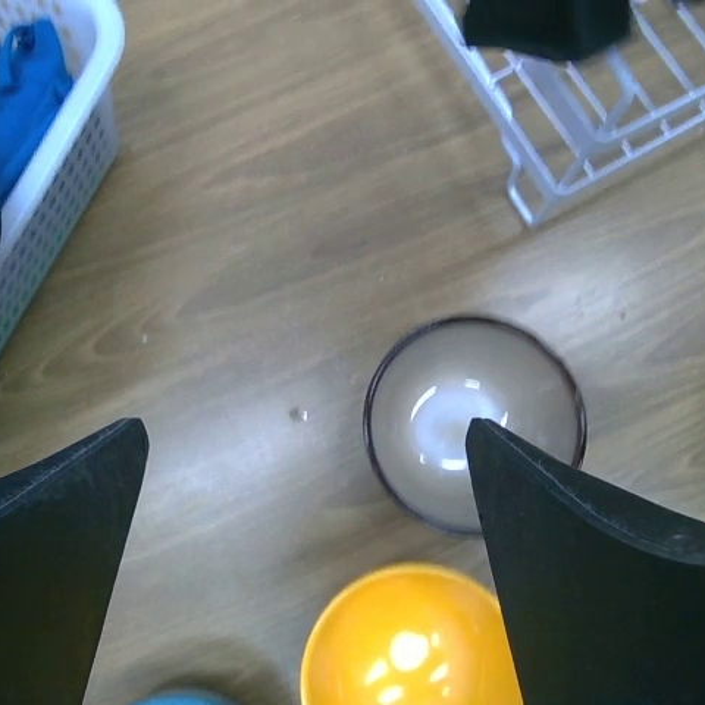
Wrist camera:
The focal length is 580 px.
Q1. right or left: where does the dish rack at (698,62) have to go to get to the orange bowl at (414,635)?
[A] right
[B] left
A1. [B]

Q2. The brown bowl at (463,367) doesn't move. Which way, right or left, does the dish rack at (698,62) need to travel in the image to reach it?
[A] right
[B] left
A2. [B]

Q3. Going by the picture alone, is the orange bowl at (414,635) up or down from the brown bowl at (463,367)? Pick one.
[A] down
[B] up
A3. [A]

